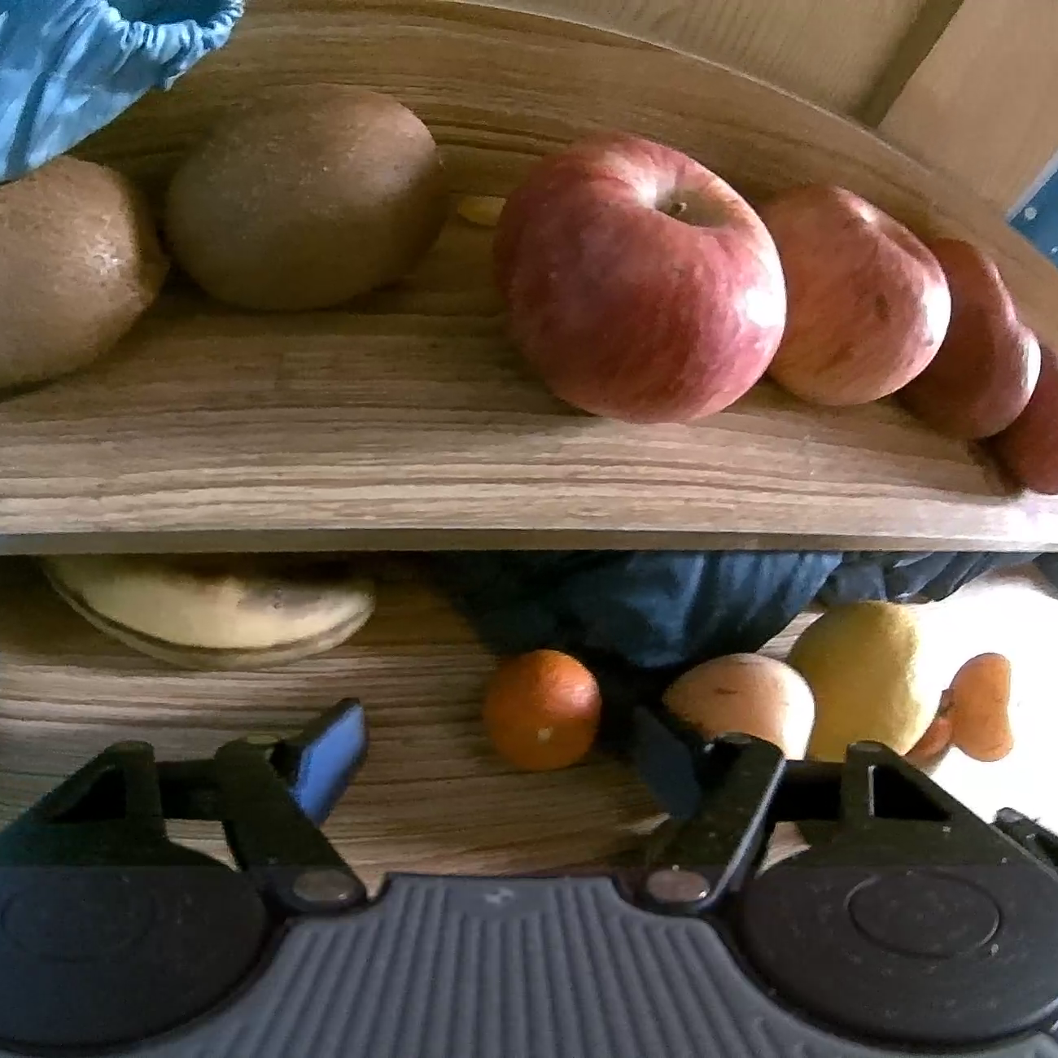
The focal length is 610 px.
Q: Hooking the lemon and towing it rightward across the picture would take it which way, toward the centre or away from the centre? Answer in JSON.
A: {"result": "away from the centre"}
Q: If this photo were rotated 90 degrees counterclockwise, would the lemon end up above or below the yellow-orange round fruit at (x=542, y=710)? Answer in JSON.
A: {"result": "above"}
